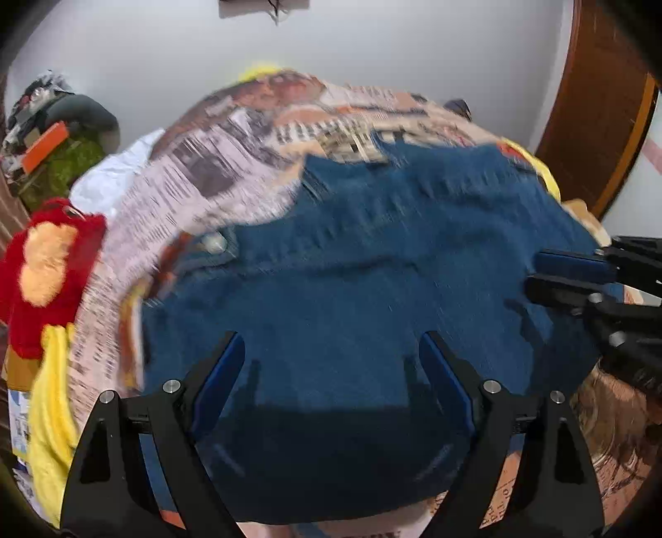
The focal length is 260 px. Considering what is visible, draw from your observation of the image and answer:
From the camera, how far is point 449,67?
1035 millimetres

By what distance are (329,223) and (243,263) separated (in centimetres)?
7.1

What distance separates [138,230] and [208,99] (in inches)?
14.58

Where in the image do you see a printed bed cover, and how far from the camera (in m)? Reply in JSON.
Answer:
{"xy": [207, 174], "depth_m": 0.338}

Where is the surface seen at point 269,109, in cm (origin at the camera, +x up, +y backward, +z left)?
(30.5, -41.8, 12.3)

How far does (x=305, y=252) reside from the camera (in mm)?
188

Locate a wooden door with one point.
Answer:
(600,104)

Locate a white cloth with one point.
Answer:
[112, 178]

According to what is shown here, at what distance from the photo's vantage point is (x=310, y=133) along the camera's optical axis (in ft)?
1.235

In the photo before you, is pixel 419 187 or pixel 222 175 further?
pixel 222 175

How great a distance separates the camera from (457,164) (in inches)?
6.83

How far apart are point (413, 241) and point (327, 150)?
198mm

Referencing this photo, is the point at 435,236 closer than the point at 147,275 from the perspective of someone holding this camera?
Yes

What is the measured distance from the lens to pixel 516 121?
4.432 ft

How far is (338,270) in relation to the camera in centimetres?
18.2

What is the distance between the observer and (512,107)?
1.256m

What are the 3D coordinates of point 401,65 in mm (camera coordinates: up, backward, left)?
(1099, -1033, -377)

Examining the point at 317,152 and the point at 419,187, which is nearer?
the point at 419,187

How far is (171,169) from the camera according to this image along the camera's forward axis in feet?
1.106

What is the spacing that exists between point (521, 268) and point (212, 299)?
244mm
